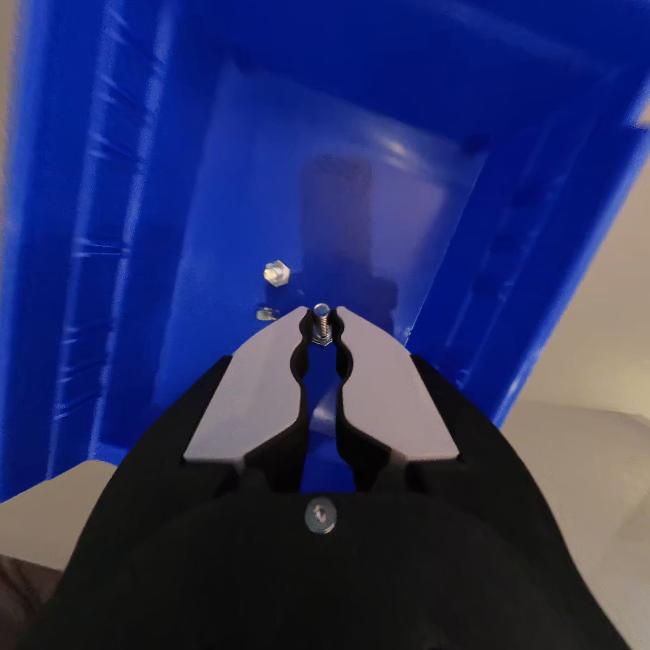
(1) How far is the point at column 259, row 135 to the point at column 600, row 180? In centimeters, please. No need to be exact. Write numbers in words.
Solution: eighteen centimetres
(2) 30 centimetres: is the point at column 259, row 135 farther than that from the camera? Yes or no?
Solution: no
(3) How far into the scene is the point at column 600, row 180, counting from the camera? In centimeters, please. No need to be exact. Write numbers in words.
Solution: ten centimetres
(4) Estimate the distance between the camera and the point at column 621, row 351. In centimeters, please. No need to be exact. Write numbers in words.
Solution: twenty-one centimetres
(5) depth from camera for the point at column 68, row 359
In centimeters, please. No need to be exact. Write numbers in words.
Solution: fifteen centimetres
(6) Say how far the point at column 68, row 359 is from the point at column 621, row 351. In centimeters, please. No need to be exact. Write numbers in words.
Solution: thirty-seven centimetres
(7) What's the camera depth reading for the point at column 477, row 154? In centimeters, please. No need to be exact. Write numbers in words.
Solution: eighteen centimetres
